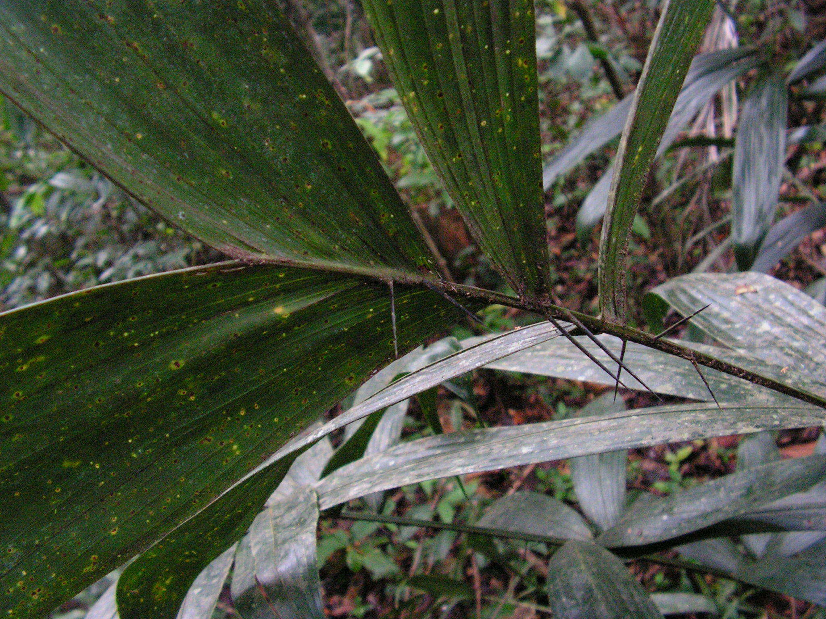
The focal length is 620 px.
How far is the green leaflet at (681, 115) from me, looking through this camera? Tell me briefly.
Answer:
In this image, the depth of the green leaflet at (681, 115) is roughly 61 centimeters.
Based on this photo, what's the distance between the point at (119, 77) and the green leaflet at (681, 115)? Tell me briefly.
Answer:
distance from the point at (119, 77) to the green leaflet at (681, 115) is roughly 54 centimeters
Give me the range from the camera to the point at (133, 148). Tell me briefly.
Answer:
Looking through the camera, the point at (133, 148) is about 26 centimeters away.
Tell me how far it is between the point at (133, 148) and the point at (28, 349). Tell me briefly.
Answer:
The point at (28, 349) lies at a distance from the point at (133, 148) of about 9 centimeters.
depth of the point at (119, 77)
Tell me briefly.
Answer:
From the lens, the point at (119, 77) is about 25 centimeters away.
